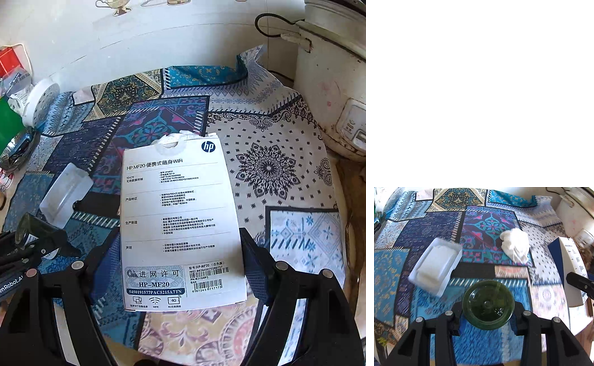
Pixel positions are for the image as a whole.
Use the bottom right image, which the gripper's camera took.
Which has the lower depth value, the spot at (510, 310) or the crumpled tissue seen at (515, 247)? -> The closer one is the spot at (510, 310).
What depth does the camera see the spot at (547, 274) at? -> Its depth is about 23.8 centimeters.
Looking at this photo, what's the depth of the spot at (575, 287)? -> 9.7 centimeters, roughly.
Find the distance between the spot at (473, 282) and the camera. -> The camera is 20.2 centimeters from the spot at (473, 282).
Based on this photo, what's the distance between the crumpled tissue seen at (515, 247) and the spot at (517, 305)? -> About 17.9 centimeters.
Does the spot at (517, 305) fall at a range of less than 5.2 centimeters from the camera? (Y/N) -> N
